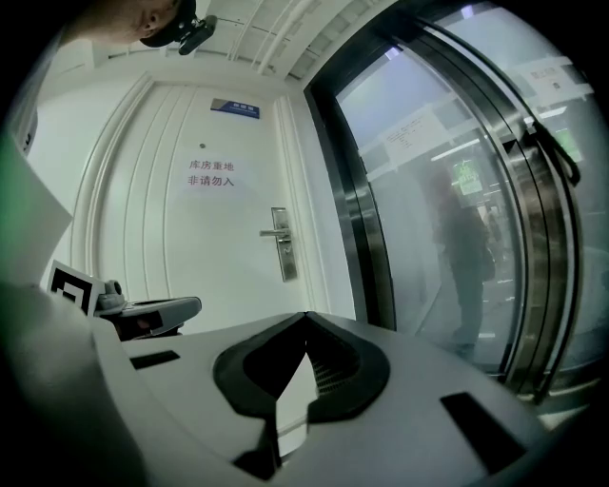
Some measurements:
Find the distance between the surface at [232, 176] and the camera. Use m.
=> Somewhere near 0.539 meters.
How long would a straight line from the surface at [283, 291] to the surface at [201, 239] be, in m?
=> Best guess: 0.380 meters.
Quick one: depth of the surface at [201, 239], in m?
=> Roughly 0.441 meters from the viewpoint.
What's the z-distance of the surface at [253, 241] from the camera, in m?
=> Roughly 0.556 meters.
